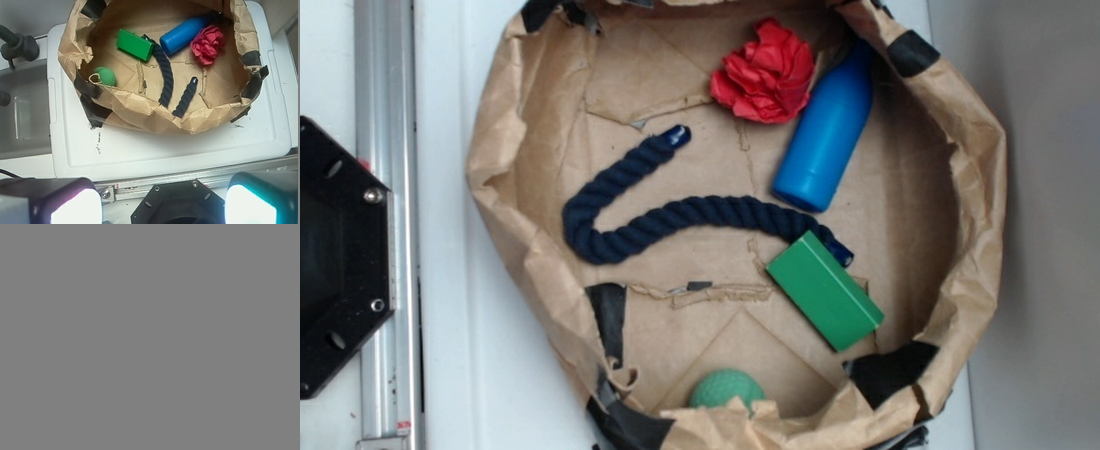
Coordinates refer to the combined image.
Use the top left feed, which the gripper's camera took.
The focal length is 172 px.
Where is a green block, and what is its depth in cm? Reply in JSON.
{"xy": [135, 44], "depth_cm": 28.9}
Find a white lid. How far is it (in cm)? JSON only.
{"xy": [171, 146], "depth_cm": 30.1}
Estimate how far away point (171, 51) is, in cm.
29.0
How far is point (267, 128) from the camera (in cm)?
30.2
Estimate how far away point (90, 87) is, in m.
0.198
